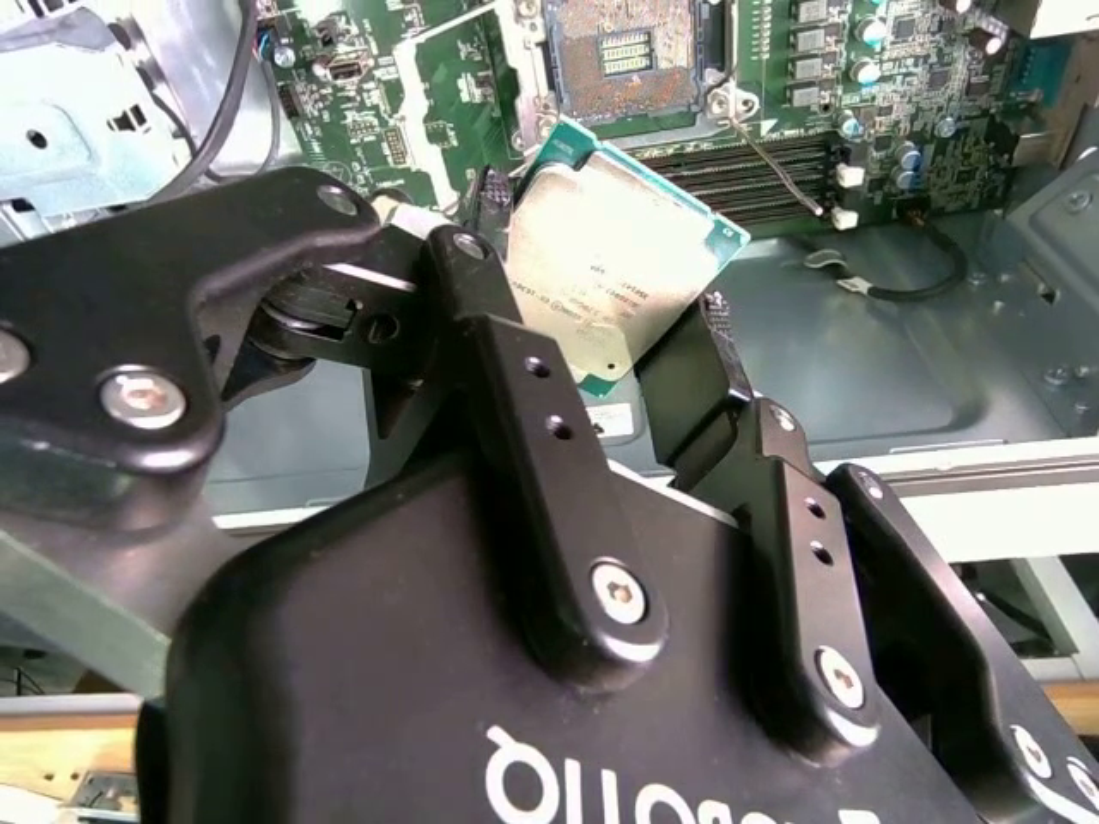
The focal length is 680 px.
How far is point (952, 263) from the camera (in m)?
0.284
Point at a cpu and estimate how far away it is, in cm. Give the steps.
Location: (619, 275)
Endpoints: (526, 180), (676, 320)
Size in pixels = sqrt((676 - 526)**2 + (320 - 180)**2) = 205 px
Physical size ~ 4.5 cm
Distance = focal length * physical size / size in pixels = 680 * 4.5 / 205 = 14.9 cm
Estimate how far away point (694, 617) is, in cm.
8.1
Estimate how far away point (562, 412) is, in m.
0.088
